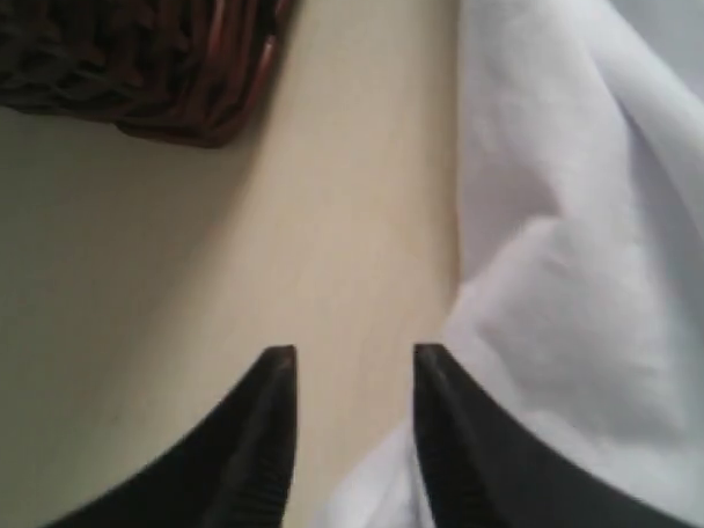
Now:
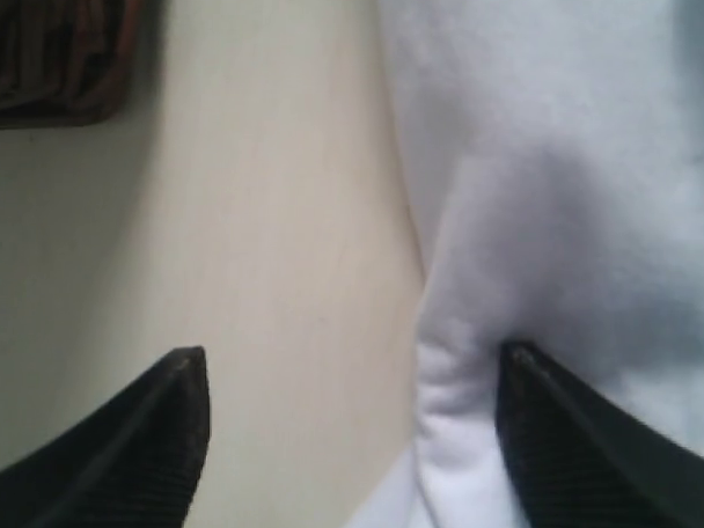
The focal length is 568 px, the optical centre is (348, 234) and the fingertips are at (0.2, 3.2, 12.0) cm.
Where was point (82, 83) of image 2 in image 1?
[217, 121]
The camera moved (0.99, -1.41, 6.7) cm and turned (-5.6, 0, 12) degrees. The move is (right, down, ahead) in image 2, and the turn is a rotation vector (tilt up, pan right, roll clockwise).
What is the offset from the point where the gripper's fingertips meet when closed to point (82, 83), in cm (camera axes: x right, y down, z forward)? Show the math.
Match in image 1: (217, 121)
Lens distortion: small
Corrected for the turn = (217, 121) rotated by (5.6, 0, -12) degrees = (187, 93)
Shift in x = 187 - 82 = 105 px
Pixels from centre = 187 - 348 = -161 px
Depth = (focal length * move right - pixels from centre * move ahead) / shift = (568 * 0.99 - (-161) * 6.7) / 105 = (562.32 - (-1078.7)) / 105 = 1641.02 / 105 = 15.6 cm
Right of the camera = (x - centre x) * depth / focal length = (82 - 348) * 15.6 / 568 = -7.3 cm
Down from the camera = (y - centre y) * depth / focal length = (83 - 234) * 15.6 / 568 = -4.1 cm
From the fingertips = (right, down, depth) - fingertips = (-7.3, -4.1, 15.6) - (0.2, 3.2, 12.0) = (-7.5, -7.3, 3.6) cm
Between the fingers? no
